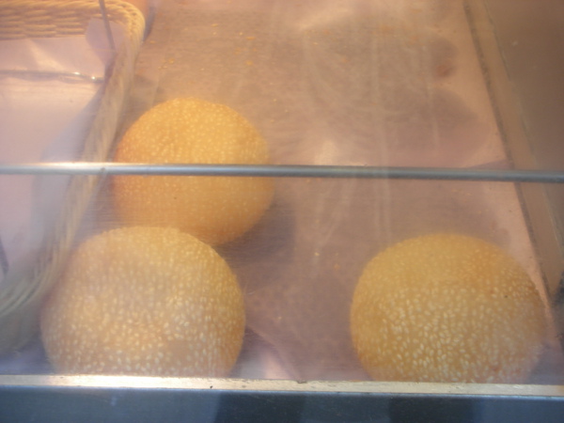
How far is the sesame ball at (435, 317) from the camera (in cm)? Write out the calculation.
Endpoints: (349, 310), (544, 310)
Real size ≈ 9.7 cm
Size in the image = 544 − 349 = 195 px
Focal length ≈ 860 px
Depth = focal length × real size ÷ size in the image = 860 × 9.7 ÷ 195 = 42.8 cm
